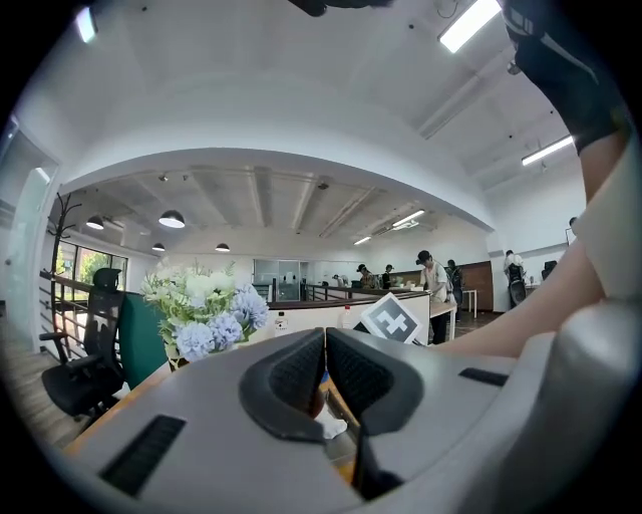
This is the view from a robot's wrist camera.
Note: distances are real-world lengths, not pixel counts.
[INFO] the spot at (373,218) distance from the spot at (328,208): 158 centimeters
[INFO] the spot at (275,261)–the spot at (408,203) distance: 482 centimeters
[INFO] distance from camera to the spot at (408,203): 384 centimeters
[INFO] Euclidean distance the spot at (321,263) to the spot at (358,200): 257 centimeters
